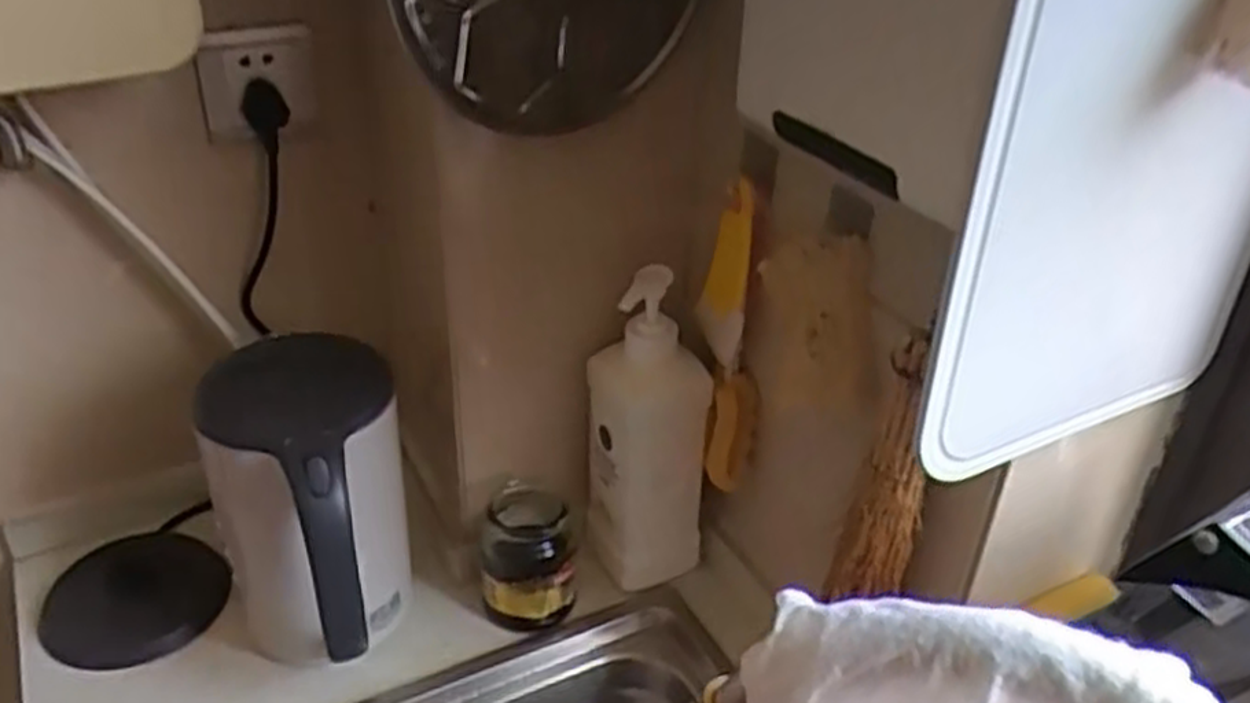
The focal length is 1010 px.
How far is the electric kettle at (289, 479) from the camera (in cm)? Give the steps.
Edges: (286, 335), (319, 664)
Real size ≈ 23.4 cm
Apparent size = √((319 − 286)² + (664 − 335)²) = 331 px
Distance = focal length × real size / apparent size = 1010 × 23.4 / 331 = 71.4 cm
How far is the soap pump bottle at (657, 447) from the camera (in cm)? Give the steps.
Edges: (649, 264), (649, 587)
Real size ≈ 25.1 cm
Apparent size = 587 − 264 = 323 px
Distance = focal length × real size / apparent size = 1010 × 25.1 / 323 = 78.5 cm
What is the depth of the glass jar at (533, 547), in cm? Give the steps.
Edges: (527, 484), (527, 630)
Real size ≈ 11.5 cm
Apparent size = 630 − 484 = 146 px
Distance = focal length × real size / apparent size = 1010 × 11.5 / 146 = 79.6 cm
